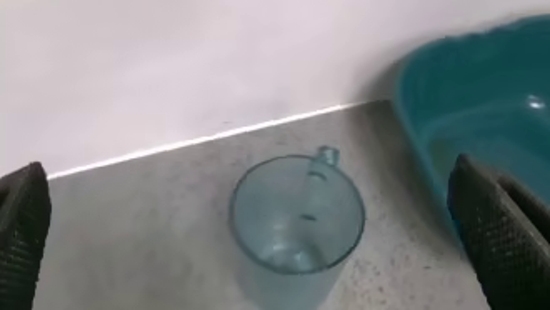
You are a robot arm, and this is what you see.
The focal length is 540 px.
<question>camera to pixel [210, 254] distance pls
I need it in centimetres. No need to be exact.</question>
<answer>43 cm.</answer>
<question>How much distance separates the camera from pixel [542, 307]? I need it in centimetres. No need to be exact.</question>
<answer>9 cm.</answer>
<question>Work out how far the cup at [295, 234] is from the camera's viewpoint. I need it in centimetres. No need to be exact.</question>
<answer>44 cm.</answer>
<question>the camera and pixel [375, 249] more than 72 cm apart? True or false?</question>
<answer>False.</answer>
<question>How far off is pixel [384, 52] from whoever took this picture? I need it in centimetres. No need to be exact.</question>
<answer>49 cm.</answer>
<question>the depth at pixel [205, 119]? I need it in centimetres. No need to be exact.</question>
<answer>48 cm.</answer>
<question>Depth to pixel [175, 299], please. I need it in centimetres. No need to be exact.</question>
<answer>41 cm.</answer>
<question>What distance separates pixel [315, 64] from the camera? I need it in centimetres. No need to be exact.</question>
<answer>47 cm.</answer>
